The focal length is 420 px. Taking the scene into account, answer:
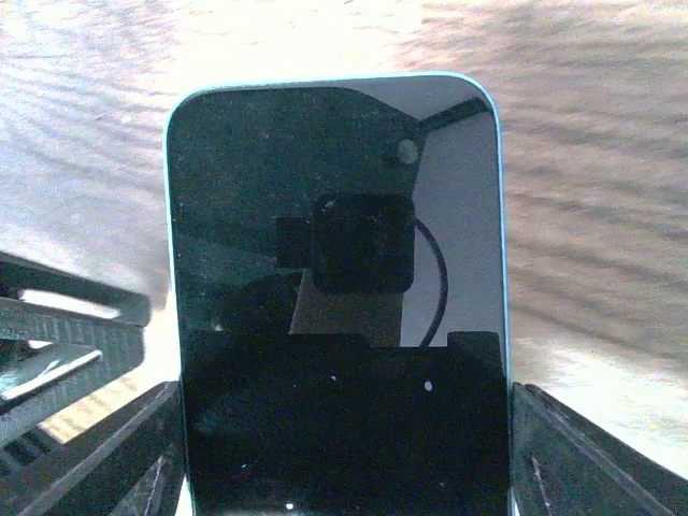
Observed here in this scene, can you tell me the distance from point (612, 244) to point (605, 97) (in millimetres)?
47

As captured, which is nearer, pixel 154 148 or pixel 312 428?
pixel 312 428

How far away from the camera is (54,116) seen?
0.266m

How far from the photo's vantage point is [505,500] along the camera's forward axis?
0.087m

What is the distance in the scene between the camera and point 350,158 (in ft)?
0.288

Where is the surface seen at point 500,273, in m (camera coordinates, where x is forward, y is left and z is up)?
(0.086, -0.033, -0.003)

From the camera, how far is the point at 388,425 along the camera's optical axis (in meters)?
0.087

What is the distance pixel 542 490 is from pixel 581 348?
0.236 ft

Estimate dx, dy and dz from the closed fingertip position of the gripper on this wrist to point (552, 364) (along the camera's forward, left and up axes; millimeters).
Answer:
(47, -70, -2)

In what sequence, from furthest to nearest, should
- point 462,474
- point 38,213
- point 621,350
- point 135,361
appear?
point 38,213 > point 135,361 > point 621,350 > point 462,474

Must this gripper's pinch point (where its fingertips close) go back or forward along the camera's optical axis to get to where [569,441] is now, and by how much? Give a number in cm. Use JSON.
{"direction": "back", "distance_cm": 2.6}

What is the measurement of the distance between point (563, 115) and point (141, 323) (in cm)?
21.1

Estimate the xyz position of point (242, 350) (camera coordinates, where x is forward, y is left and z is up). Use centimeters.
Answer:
(8.7, 2.1, -1.9)

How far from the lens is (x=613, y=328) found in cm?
13.3

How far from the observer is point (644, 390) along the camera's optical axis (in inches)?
5.12

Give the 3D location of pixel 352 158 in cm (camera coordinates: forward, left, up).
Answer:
(8.8, -0.2, 2.1)

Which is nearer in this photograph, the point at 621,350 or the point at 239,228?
the point at 239,228

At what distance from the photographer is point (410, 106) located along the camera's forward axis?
8.7cm

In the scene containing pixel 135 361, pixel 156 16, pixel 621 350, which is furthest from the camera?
pixel 156 16

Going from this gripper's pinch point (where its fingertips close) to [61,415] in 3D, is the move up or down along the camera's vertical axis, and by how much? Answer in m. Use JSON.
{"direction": "down", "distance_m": 0.071}

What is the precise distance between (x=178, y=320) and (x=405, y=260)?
4.9 cm

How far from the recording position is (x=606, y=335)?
0.134 m

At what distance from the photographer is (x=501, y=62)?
0.475ft

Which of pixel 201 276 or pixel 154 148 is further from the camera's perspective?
pixel 154 148

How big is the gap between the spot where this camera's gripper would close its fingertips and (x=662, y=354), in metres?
0.103

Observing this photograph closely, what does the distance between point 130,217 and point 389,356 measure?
20.3 centimetres

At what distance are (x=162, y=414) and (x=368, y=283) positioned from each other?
0.157 ft
